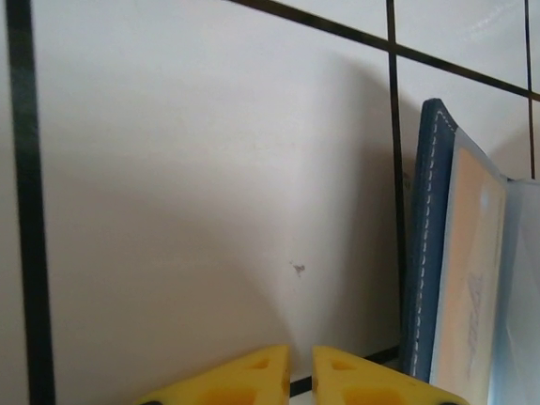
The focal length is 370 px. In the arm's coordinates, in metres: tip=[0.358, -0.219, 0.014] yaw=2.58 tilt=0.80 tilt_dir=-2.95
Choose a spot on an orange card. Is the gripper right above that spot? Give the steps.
Orange card: pixel (472, 282)
Going straight down, the gripper lands at: (291, 358)
Error right in the image ≈ 0.053 m
Error up in the image ≈ 0.018 m
Image right, in the arm's axes = (cos(yaw), sin(yaw)) = (cos(2.58), sin(2.58)) = (-0.846, 0.533)
Image up, in the arm's axes = (-sin(yaw), cos(yaw)) = (-0.533, -0.846)
Move = error right × image right + error up × image up = 0.053 × (-0.846, 0.533) + 0.018 × (-0.533, -0.846) = (-0.054, 0.013) m
Target = tip + move = (0.358, -0.219) + (-0.054, 0.013) = (0.304, -0.206) m
Length of the move = √((-0.054)² + 0.013²) = 0.056 m
Lined up (within 0.02 m)? 0.056 ≥ 0.02, so no
